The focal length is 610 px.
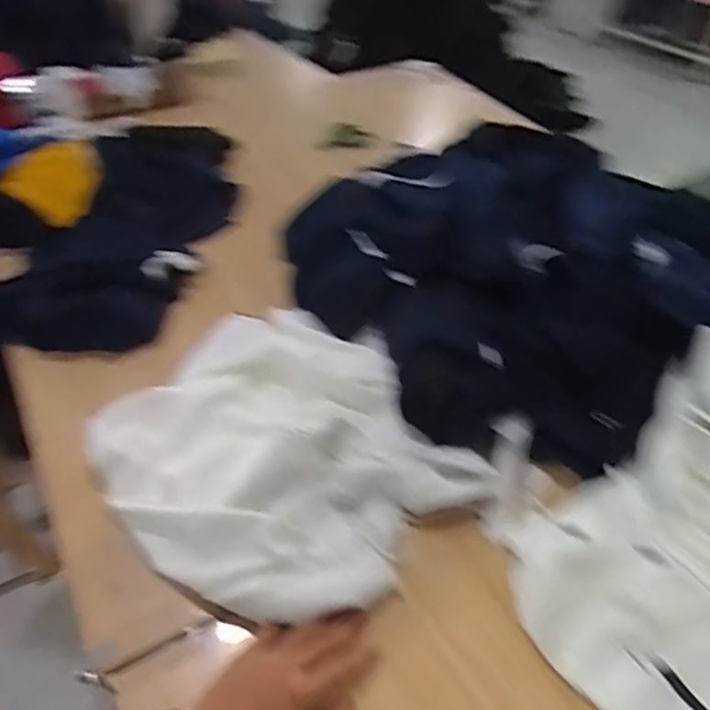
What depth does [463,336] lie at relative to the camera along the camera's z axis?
75.5 cm

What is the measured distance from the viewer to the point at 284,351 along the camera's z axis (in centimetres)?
82.3

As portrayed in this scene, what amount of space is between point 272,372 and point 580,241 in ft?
1.351

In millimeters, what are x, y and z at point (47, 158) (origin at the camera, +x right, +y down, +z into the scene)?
(-574, -367, 1142)

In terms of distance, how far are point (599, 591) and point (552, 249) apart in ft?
1.223

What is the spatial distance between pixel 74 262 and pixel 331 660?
0.715 meters

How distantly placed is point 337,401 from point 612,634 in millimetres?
388

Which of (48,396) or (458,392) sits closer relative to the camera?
(458,392)

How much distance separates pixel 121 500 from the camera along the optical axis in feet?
2.246

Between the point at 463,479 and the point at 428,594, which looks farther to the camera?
the point at 463,479

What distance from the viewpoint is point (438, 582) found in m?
0.643

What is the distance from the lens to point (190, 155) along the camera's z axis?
115.5 cm

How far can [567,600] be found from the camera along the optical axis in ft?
1.921

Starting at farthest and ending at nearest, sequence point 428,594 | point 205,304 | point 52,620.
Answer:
1. point 52,620
2. point 205,304
3. point 428,594

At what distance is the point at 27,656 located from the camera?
56.07 inches

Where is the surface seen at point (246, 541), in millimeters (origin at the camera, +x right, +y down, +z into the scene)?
(-113, 194, 635)

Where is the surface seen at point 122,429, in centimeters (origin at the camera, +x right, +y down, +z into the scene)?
(-27.7, 8.9, 73.0)

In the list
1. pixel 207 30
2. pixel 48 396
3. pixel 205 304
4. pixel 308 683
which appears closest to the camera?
pixel 308 683

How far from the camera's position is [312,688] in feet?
1.729

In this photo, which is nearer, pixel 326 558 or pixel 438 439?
pixel 326 558

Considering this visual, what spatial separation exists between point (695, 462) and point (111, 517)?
2.089 feet

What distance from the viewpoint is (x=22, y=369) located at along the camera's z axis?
0.852 metres

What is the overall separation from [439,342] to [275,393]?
217 mm
